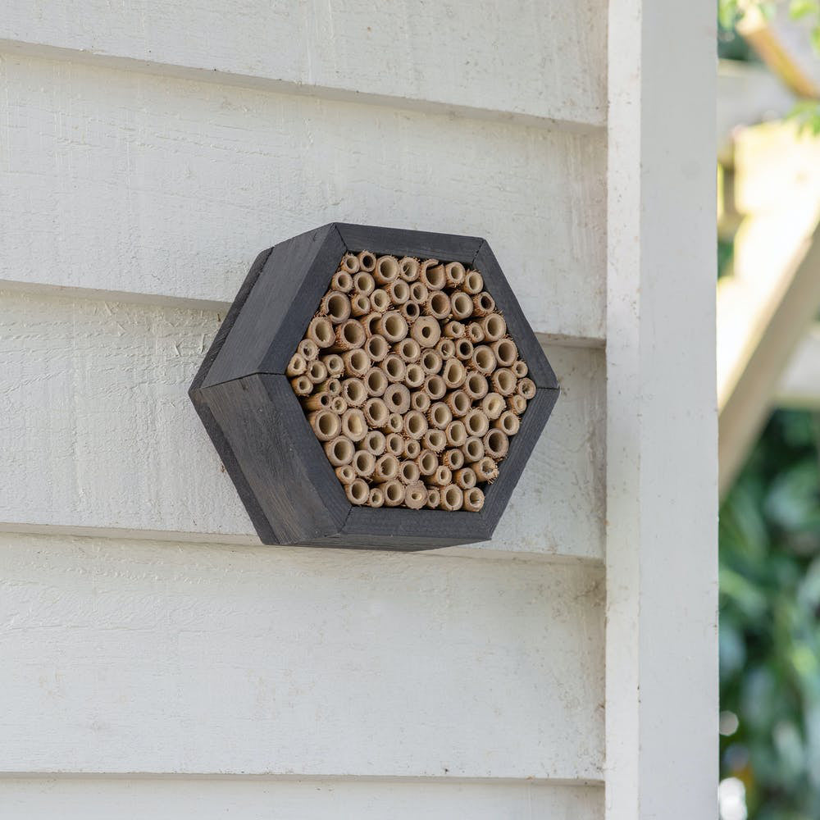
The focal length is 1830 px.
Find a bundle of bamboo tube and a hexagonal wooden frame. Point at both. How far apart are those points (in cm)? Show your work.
Bundle of bamboo tube: at (410, 381), depth ≈ 100.9 cm
Hexagonal wooden frame: at (280, 419), depth ≈ 97.9 cm
Gap in the image plane ≈ 7.2 cm
Depth gap = 100.9 - 97.9 = 3.0 cm
Distance = √(gap in the image plane² + depth gap²) = √(7.2² + 3.0²) = 7.8 cm
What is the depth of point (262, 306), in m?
1.017
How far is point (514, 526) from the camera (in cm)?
112.8
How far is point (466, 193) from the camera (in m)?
1.144
